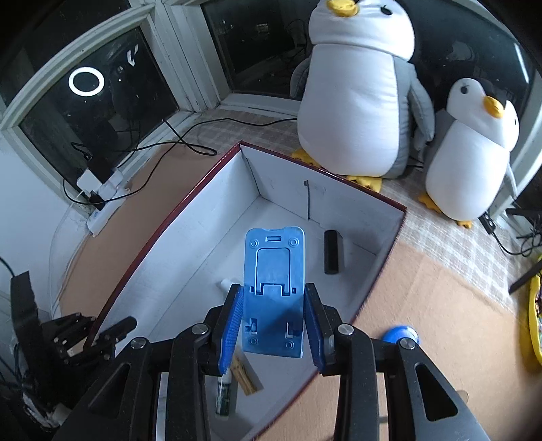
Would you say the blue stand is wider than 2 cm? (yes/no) Yes.
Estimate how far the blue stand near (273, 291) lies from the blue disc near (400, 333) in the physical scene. ~16.8 cm
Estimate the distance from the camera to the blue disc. Somewhere near 17.7 cm.
